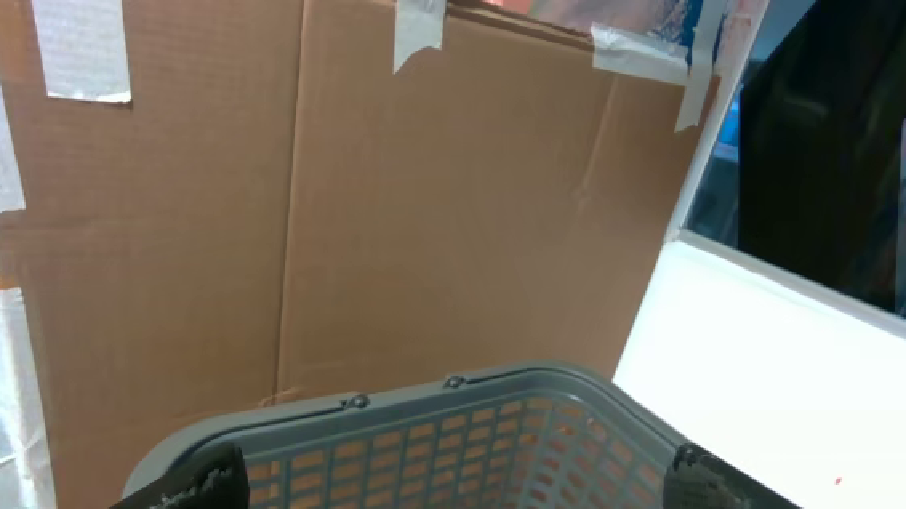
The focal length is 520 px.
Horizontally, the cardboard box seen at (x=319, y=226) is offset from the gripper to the left.
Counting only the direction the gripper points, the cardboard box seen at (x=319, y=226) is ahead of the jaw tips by 38.7 cm.
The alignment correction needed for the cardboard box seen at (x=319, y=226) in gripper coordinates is 12.5 cm to the left and 8.8 cm down.
